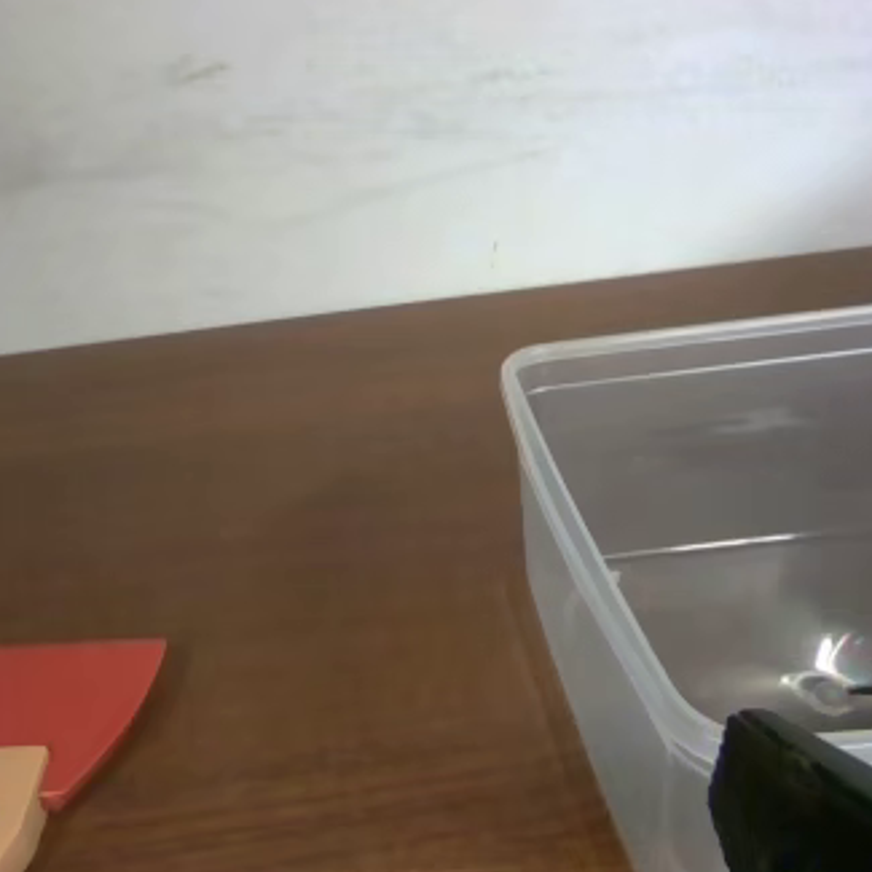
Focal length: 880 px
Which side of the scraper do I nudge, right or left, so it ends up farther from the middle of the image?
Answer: right
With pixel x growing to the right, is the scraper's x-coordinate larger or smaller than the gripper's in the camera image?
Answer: smaller
